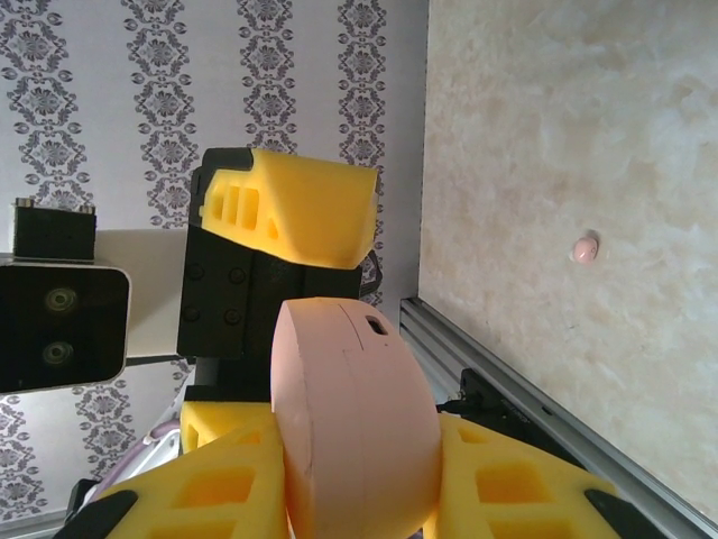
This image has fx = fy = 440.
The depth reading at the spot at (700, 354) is 276 mm.
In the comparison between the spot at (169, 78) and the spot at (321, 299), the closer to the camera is the spot at (321, 299).
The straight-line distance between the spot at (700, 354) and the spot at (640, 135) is 150 mm.
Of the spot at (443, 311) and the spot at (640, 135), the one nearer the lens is the spot at (640, 135).
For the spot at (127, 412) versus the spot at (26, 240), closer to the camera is the spot at (26, 240).
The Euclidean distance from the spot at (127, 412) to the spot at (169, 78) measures 490 mm.
